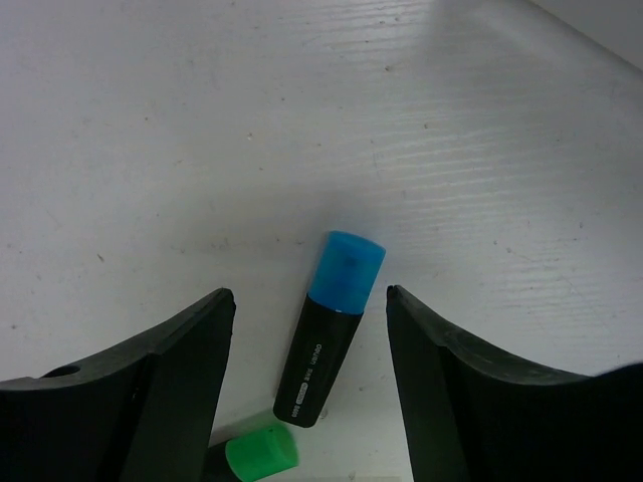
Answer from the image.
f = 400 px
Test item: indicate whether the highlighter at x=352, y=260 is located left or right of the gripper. Right.
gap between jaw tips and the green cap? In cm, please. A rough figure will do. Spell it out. Eleven centimetres.
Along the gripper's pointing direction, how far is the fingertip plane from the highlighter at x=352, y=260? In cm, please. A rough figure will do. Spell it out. Two centimetres.
